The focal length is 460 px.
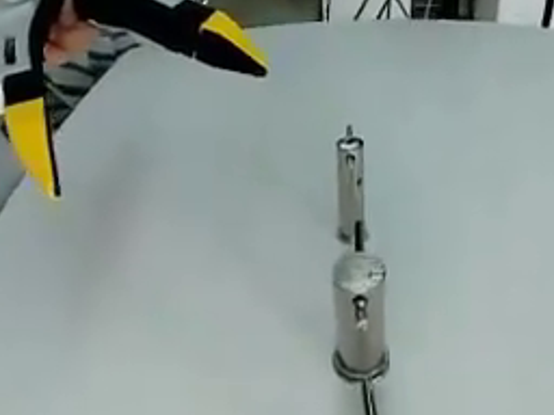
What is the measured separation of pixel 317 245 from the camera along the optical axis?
0.859 ft

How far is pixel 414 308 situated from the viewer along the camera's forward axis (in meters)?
0.22

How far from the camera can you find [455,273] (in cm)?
23.1

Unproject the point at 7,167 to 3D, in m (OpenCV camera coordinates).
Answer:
(-0.261, -0.045, 0.386)

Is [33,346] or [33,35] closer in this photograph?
[33,35]

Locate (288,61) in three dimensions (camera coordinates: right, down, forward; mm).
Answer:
(9, -156, 474)

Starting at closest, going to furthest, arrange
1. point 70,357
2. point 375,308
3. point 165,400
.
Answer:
1. point 375,308
2. point 165,400
3. point 70,357

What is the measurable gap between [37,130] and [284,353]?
0.523ft

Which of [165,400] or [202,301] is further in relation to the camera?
[202,301]

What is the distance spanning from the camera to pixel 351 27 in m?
0.54

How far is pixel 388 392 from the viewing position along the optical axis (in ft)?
0.61

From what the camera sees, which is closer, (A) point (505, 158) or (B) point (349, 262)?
(B) point (349, 262)

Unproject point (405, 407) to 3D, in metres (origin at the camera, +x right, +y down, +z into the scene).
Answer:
(0.054, 0.086, 0.179)

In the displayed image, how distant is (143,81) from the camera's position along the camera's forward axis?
49.1cm

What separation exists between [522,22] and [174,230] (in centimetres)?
207.6

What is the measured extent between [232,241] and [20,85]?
15.2cm

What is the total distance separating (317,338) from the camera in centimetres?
21.4

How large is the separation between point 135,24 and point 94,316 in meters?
0.17

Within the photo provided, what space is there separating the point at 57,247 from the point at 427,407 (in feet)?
0.84

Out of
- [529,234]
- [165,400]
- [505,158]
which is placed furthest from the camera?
[505,158]

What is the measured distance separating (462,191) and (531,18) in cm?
196.3

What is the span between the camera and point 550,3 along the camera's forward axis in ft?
4.82

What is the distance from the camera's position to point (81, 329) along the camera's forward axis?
238 millimetres
